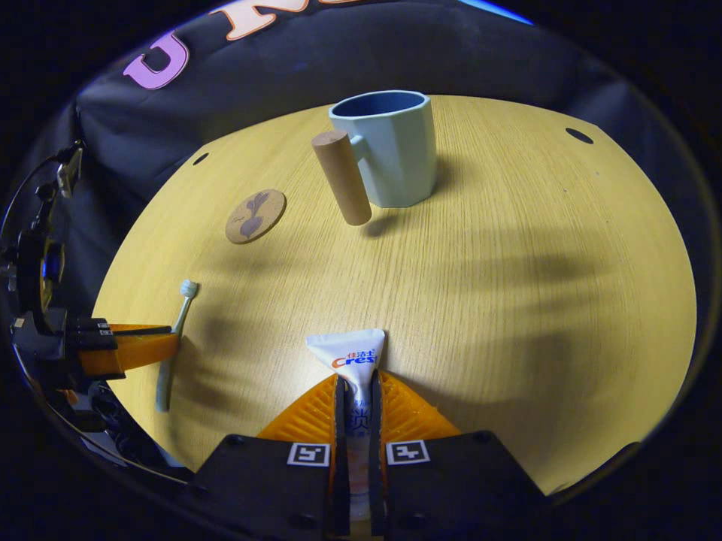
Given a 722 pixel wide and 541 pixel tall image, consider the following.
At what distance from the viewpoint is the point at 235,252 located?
0.23m

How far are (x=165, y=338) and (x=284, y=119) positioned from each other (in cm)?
52.4

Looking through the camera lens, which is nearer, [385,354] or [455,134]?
[385,354]

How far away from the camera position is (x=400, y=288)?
0.559ft

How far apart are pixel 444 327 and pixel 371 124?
15.9cm

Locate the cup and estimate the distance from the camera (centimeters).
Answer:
(395, 149), 15.0 centimeters

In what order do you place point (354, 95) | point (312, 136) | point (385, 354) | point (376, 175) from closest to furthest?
point (385, 354), point (376, 175), point (312, 136), point (354, 95)

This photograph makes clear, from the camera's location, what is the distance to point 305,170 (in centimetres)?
27.2

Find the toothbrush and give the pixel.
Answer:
[165,389]

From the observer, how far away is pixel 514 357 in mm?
126

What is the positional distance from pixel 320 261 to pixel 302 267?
1.6 cm

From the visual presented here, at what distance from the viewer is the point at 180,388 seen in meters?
0.17

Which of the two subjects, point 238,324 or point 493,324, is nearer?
point 493,324

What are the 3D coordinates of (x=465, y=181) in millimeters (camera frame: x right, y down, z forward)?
(102, -99, 206)

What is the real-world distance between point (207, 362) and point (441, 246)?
23.6 centimetres

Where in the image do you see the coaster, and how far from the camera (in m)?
(255,216), 0.248 m

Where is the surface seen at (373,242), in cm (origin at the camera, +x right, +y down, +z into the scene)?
(1.0, -2.6, 19.5)

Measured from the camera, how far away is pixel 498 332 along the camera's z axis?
0.450ft

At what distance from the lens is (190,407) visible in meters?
0.16

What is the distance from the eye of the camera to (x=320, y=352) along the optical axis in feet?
0.47

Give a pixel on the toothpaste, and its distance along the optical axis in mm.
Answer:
(353, 361), 131 mm
